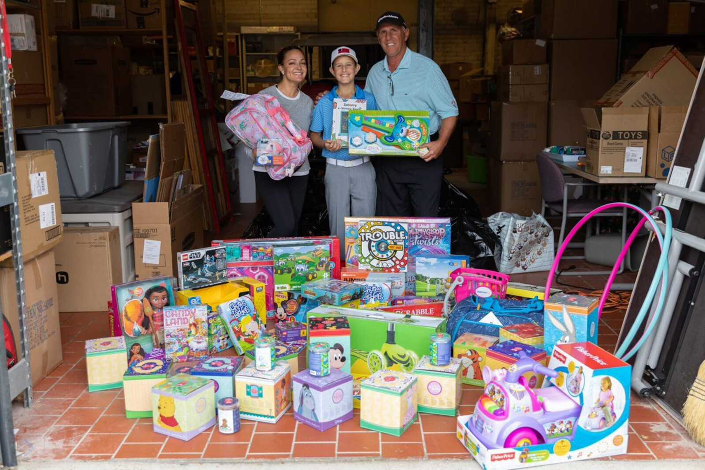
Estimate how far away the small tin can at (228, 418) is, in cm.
287.9
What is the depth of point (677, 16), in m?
6.879
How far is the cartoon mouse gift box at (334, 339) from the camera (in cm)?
319.9
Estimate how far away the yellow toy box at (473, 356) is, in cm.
336.7
